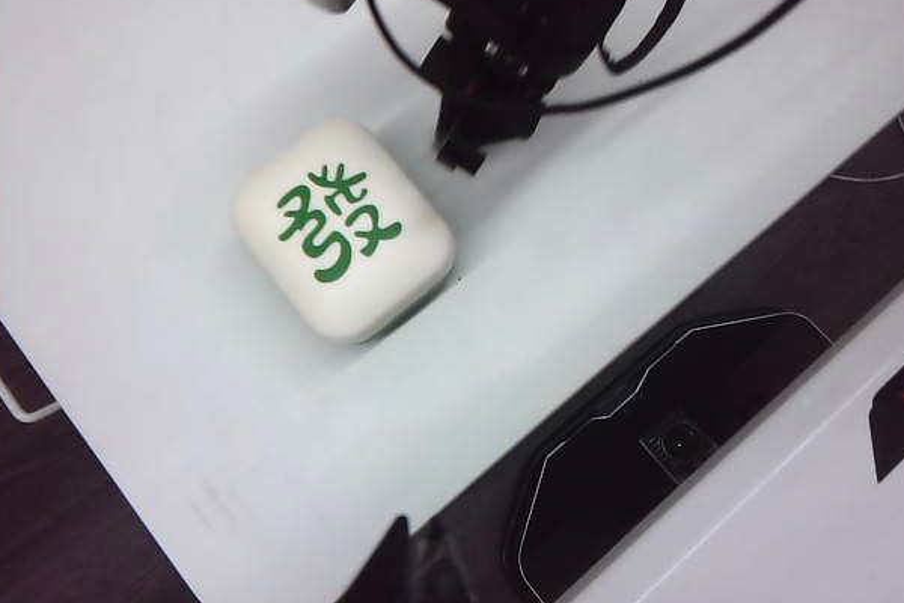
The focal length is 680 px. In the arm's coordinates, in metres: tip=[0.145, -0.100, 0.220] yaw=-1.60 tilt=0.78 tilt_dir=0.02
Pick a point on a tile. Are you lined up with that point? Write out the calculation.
Tile: pixel (344, 228)
Spot straight below the gripper: (482, 482)
Gap right in the picture ≈ -0.073 m
Gap up in the picture ≈ 0.124 m
Picture right, in the arm's axes = (cos(yaw), sin(yaw)) = (cos(-1.60), sin(-1.60)) = (-0.029, -1.000)
Picture up, in the arm's axes = (-sin(yaw), cos(yaw)) = (1.000, -0.029)
Move = gap right × picture right + gap up × picture up = -0.073 × (-0.029, -1.000) + 0.124 × (1.000, -0.029) = (0.126, 0.069) m
Goal = tip + move = (0.145, -0.100) + (0.126, 0.069) = (0.271, -0.031) m
Distance to move = √(0.126² + 0.069²) = 0.144 m
Lined up (within 0.02 m)? 0.144 ≥ 0.02, so no
